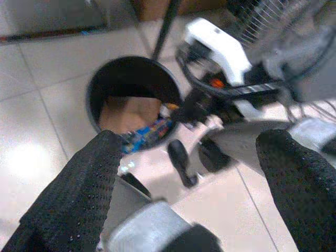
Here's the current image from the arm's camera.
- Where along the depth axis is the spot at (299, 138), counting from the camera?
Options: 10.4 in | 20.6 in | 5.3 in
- 10.4 in
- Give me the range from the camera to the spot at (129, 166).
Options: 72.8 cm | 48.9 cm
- 72.8 cm
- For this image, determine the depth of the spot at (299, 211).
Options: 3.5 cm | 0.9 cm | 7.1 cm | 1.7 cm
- 7.1 cm
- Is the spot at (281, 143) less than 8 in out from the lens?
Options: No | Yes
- Yes
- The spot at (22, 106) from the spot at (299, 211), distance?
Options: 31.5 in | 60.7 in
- 31.5 in
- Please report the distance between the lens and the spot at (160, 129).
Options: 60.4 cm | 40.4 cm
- 60.4 cm
